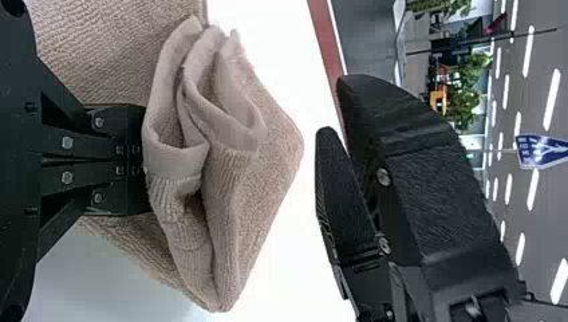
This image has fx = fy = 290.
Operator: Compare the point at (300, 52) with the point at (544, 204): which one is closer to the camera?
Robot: The point at (300, 52).
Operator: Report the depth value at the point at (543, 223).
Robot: Approximately 19.8 ft.
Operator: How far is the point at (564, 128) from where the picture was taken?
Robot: Approximately 17.0 ft.
